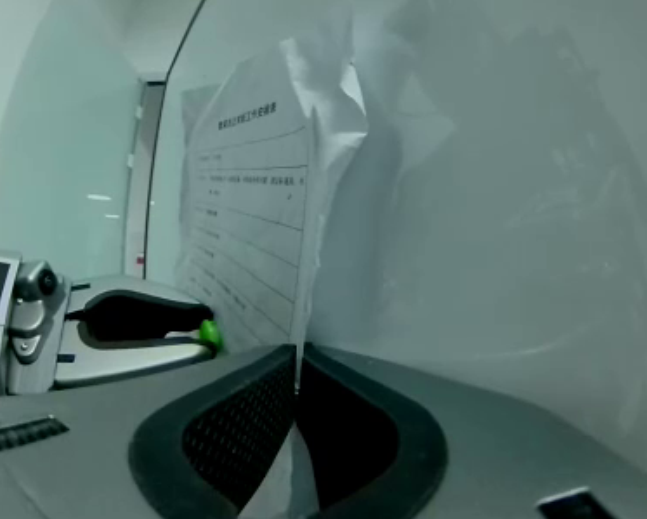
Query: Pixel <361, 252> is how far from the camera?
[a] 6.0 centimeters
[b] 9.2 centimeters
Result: [b]
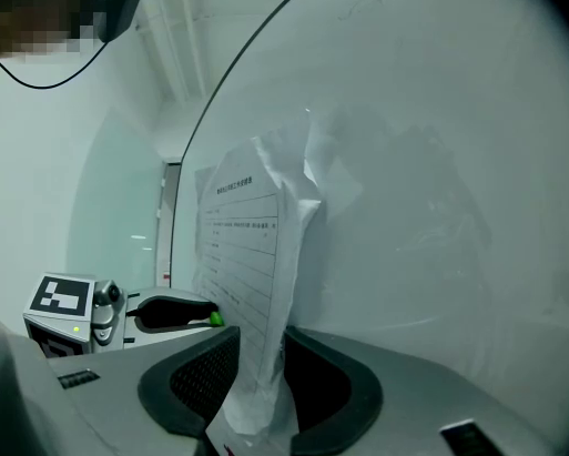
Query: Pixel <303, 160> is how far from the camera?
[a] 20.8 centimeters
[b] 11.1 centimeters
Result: [b]
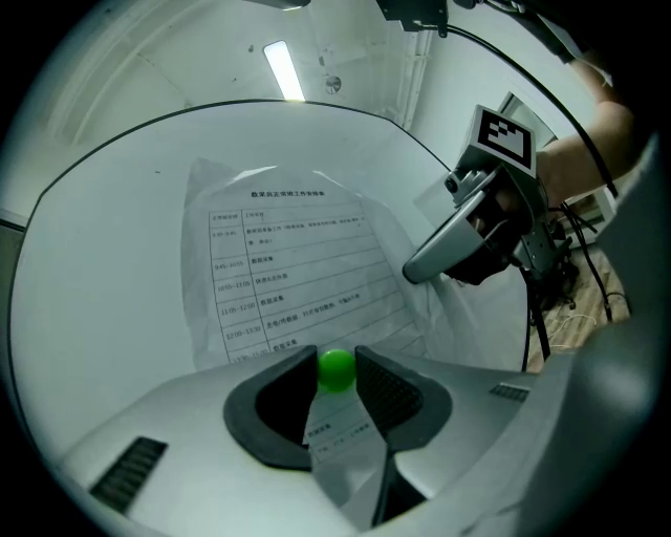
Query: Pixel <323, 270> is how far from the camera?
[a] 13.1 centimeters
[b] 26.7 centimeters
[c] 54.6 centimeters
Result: [a]
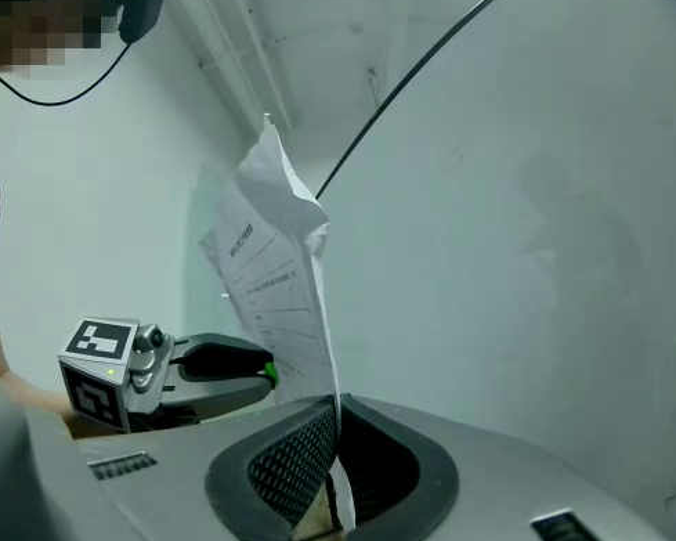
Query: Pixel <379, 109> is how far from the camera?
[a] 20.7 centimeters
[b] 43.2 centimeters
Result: [b]
